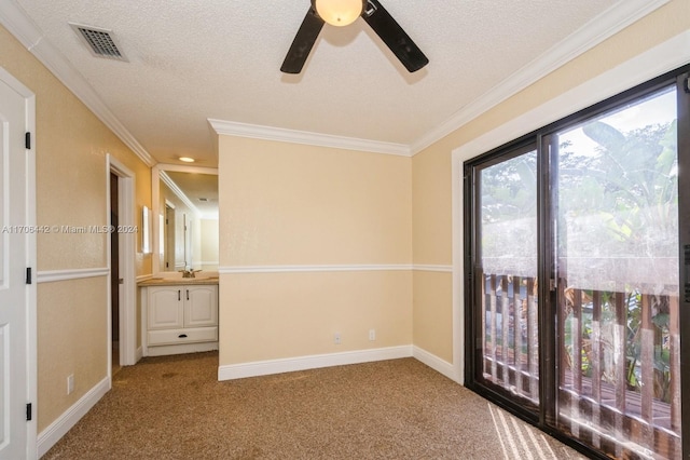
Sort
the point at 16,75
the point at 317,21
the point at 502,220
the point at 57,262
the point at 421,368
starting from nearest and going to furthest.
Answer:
1. the point at 317,21
2. the point at 16,75
3. the point at 57,262
4. the point at 502,220
5. the point at 421,368

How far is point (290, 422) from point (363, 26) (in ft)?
8.58

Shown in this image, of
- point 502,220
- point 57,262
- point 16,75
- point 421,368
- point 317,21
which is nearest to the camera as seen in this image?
point 317,21

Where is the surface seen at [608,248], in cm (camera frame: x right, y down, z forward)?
(151, 11, 190)

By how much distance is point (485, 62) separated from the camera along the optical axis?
2213 millimetres

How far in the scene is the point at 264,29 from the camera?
1.88 meters

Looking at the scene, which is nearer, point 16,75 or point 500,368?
point 16,75

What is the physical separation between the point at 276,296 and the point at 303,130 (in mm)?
1733

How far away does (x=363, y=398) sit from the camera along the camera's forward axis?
272cm

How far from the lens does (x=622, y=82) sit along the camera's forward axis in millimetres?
1753

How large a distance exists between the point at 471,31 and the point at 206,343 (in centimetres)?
416

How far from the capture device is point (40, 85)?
204cm

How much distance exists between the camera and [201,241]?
5.11 metres

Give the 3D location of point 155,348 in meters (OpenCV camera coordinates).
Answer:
(-2.25, 1.41, 3.95)

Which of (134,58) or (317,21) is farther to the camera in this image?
(134,58)

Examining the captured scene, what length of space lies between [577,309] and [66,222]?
11.3 feet

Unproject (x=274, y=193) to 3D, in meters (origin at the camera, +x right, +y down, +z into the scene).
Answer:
(-0.73, -0.37, 3.43)

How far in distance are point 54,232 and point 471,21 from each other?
113 inches

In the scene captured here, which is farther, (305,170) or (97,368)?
(305,170)

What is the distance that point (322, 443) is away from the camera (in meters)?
2.11

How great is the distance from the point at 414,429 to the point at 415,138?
279 centimetres

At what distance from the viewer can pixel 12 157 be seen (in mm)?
1788

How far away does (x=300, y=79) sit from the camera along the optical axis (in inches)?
95.8
